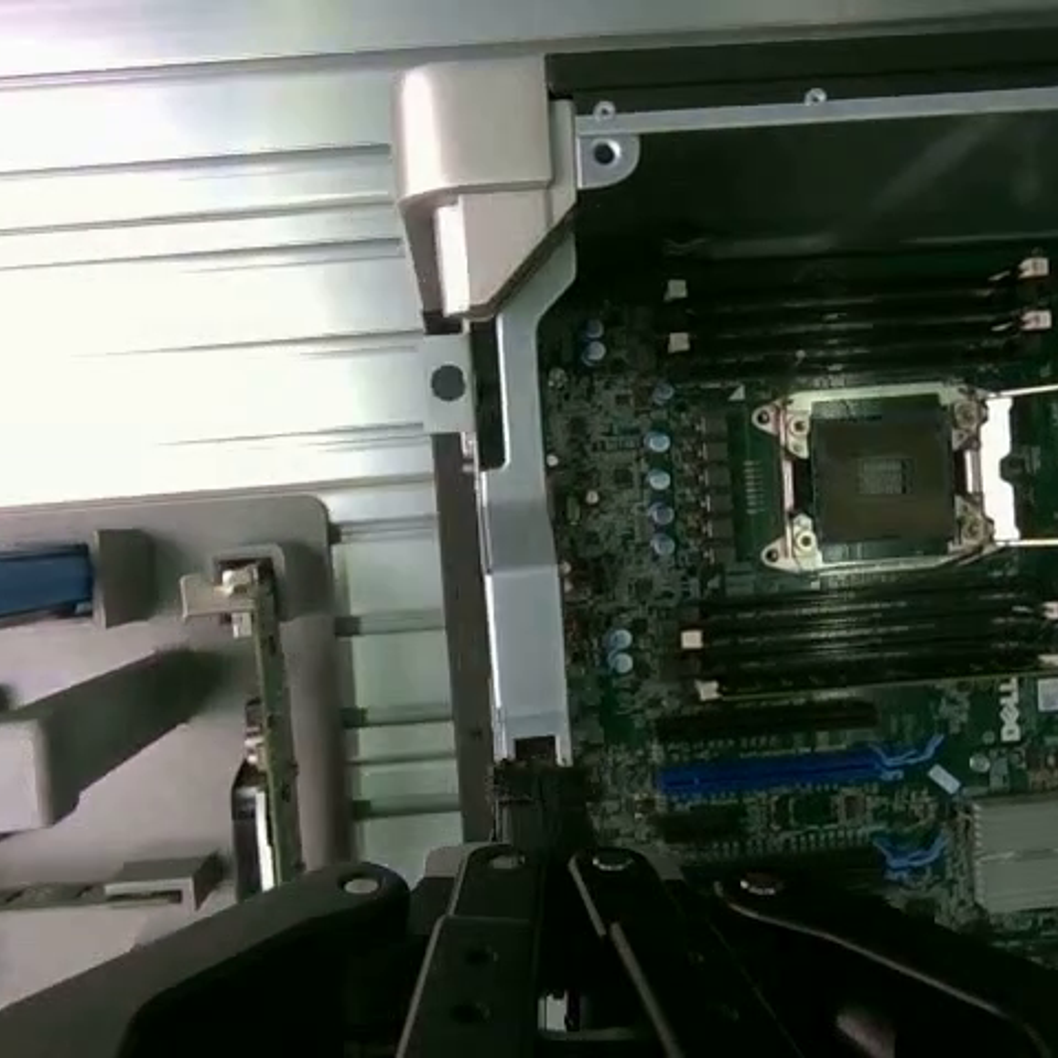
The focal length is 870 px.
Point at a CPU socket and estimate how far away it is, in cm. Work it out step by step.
Pixel: (878, 457)
Opposite edges: (782, 482), (978, 471)
Span in the image = √((978 - 782)² + (482 - 471)²) = 196 px
Actual span ≈ 8.1 cm
Distance from the camera = focal length · actual span / span in the image = 870 · 8.1 / 196 = 36.0 cm
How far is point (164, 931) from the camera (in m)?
0.368
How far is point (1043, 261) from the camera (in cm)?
33.5
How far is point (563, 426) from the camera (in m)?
0.351
